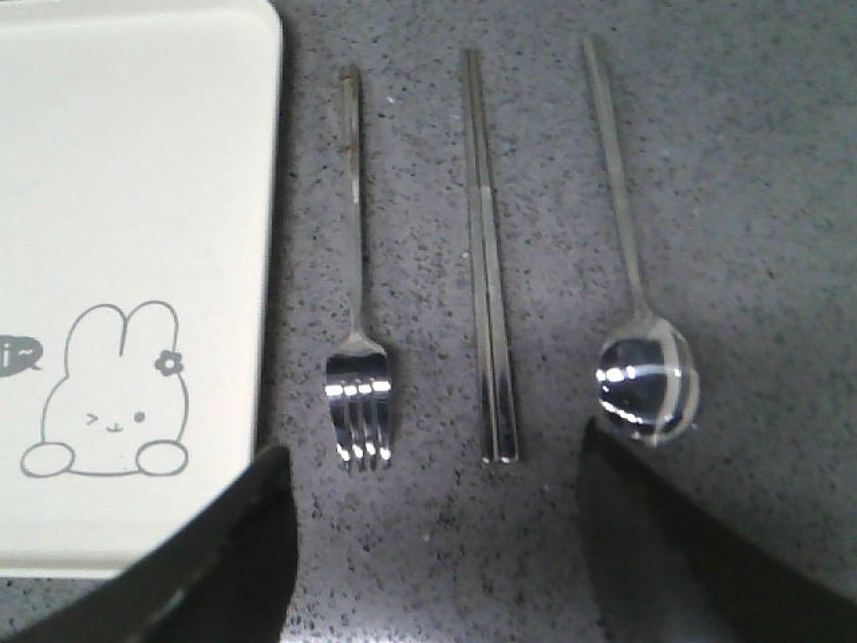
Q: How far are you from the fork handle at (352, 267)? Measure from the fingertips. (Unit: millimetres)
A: The fork handle at (352, 267) is located 174 millimetres from the end effector's fingertips.
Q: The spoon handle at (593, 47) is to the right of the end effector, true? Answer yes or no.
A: Yes.
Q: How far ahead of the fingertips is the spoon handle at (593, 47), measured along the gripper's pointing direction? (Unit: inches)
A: In the pointing direction, the distance still to close between the jaws and the spoon handle at (593, 47) is 9.1 inches.
